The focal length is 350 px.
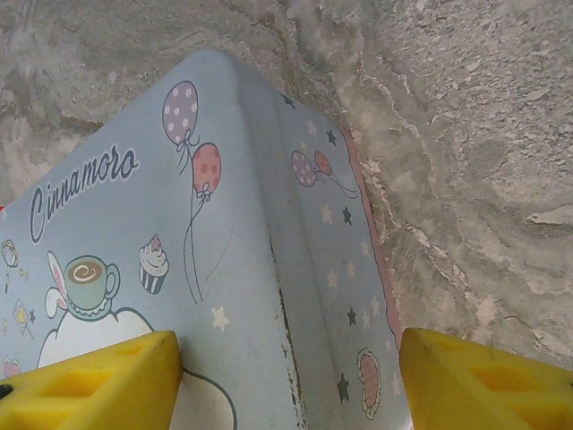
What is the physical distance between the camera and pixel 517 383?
0.069 m

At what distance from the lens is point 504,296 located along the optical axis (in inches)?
4.46

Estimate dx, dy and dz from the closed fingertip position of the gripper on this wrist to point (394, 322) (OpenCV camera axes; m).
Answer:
(0.038, 0.004, 0.035)

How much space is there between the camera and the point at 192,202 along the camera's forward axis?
93mm

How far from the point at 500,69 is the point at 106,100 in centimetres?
26.3

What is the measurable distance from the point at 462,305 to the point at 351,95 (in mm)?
93

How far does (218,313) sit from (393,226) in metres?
0.079

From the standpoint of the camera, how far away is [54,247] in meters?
0.137

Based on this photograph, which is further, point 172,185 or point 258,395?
point 172,185

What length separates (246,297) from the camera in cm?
8.2

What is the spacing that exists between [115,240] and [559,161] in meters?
0.142

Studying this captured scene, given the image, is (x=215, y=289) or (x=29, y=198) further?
(x=29, y=198)

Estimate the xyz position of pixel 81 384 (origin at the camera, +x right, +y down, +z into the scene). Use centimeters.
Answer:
(-4.3, 3.6, 7.3)

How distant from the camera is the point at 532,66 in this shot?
111 millimetres

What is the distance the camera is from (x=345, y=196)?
0.419 feet

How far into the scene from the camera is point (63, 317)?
0.432 ft

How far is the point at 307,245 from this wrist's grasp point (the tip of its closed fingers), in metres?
0.028

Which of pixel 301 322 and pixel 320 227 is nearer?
pixel 301 322

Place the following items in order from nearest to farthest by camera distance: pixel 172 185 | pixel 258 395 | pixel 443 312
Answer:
pixel 258 395, pixel 172 185, pixel 443 312

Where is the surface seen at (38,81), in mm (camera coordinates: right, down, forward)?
(-251, -135, 347)

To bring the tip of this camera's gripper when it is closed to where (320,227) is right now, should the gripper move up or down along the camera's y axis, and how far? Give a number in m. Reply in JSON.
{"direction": "up", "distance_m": 0.032}

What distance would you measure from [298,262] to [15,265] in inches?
5.68

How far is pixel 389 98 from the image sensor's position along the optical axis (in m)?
0.139

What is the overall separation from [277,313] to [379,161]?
8.4 centimetres

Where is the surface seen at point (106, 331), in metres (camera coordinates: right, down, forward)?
(-0.060, 0.038, 0.114)

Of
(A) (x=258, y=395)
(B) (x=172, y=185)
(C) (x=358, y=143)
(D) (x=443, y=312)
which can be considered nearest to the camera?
(A) (x=258, y=395)

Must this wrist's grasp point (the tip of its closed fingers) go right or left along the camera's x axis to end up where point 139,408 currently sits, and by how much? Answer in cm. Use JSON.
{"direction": "left", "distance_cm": 3.1}
